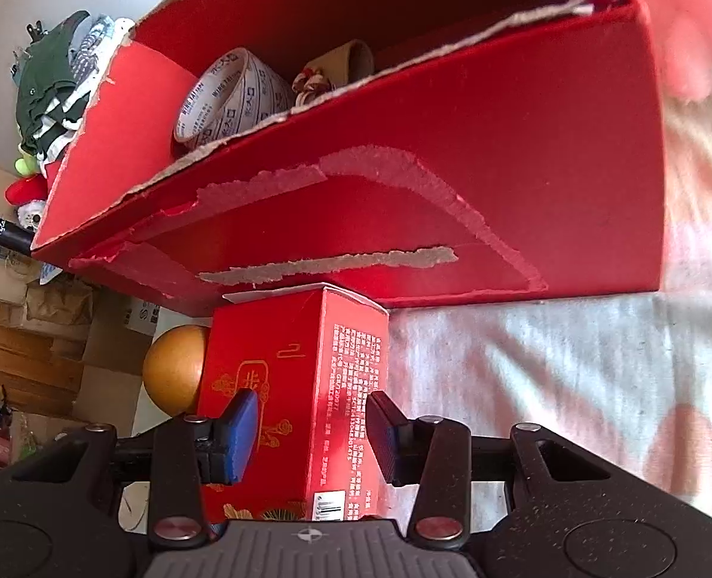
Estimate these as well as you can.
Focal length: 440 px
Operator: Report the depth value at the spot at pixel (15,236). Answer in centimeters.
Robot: Approximately 74.6 centimeters.
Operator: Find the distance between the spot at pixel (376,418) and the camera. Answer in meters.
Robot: Its depth is about 0.120 meters.
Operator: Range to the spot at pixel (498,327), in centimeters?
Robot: I'd say 17.5 centimeters.
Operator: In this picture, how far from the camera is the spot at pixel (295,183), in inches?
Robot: 4.6 inches from the camera.
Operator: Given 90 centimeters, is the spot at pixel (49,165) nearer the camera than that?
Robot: yes
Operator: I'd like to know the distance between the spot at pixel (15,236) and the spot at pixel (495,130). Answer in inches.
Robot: Around 39.5 inches.
